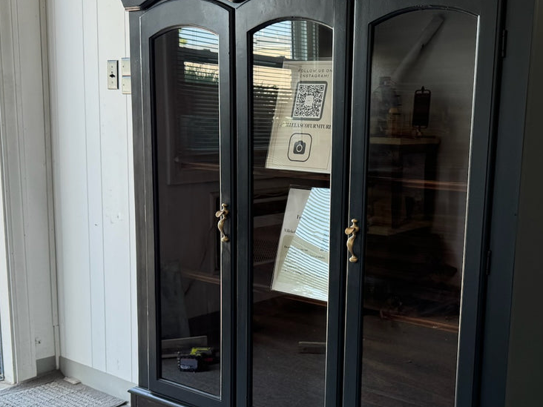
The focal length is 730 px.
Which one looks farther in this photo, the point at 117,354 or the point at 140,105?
the point at 117,354

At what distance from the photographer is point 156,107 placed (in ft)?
7.36

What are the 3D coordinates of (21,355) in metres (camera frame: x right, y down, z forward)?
(-1.15, 0.71, 3.49)

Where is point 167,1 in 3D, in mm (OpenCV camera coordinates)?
(-287, -567, 2176)

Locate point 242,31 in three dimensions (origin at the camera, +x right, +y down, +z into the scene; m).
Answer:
(-0.07, -0.44, 1.96)

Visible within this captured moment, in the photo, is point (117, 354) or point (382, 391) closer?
point (382, 391)

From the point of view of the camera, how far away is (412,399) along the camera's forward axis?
1.69m

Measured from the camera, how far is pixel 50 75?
3.49 meters

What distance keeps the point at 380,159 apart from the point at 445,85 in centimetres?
22

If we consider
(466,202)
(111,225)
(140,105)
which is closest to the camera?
(466,202)

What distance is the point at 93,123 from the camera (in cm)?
329

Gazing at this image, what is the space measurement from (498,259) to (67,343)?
2.58m

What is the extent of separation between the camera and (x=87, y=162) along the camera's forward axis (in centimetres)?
334

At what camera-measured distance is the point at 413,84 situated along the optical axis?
1.64m

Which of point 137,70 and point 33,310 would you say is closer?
point 137,70

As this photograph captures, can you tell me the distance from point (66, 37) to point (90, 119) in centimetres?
39

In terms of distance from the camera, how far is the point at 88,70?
10.8ft

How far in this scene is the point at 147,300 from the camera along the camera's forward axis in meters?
2.28

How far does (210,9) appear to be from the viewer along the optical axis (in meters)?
2.04

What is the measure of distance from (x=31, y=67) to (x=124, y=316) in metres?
1.19

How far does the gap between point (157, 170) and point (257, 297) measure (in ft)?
1.71

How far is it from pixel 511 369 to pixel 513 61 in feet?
2.14

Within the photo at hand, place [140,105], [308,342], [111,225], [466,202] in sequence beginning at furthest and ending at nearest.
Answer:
[111,225], [140,105], [308,342], [466,202]
